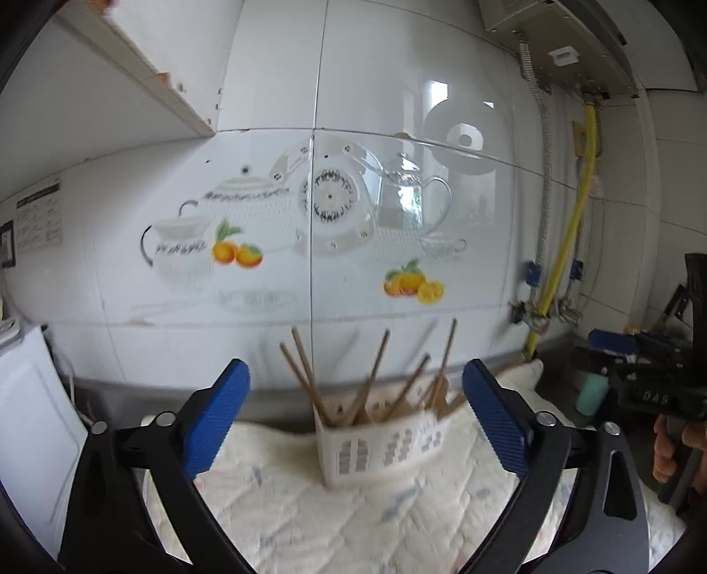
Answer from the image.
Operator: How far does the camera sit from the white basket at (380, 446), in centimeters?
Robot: 29.7 centimeters
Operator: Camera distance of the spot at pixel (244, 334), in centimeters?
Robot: 34.3 centimeters
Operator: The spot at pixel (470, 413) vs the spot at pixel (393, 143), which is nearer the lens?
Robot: the spot at pixel (393, 143)
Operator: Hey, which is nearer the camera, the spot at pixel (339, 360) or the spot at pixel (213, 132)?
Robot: the spot at pixel (213, 132)
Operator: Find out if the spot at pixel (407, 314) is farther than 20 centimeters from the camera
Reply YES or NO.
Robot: YES
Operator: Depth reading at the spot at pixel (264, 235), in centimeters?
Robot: 31.6 centimeters
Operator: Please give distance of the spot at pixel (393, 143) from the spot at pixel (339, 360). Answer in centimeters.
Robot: 31.5 centimeters
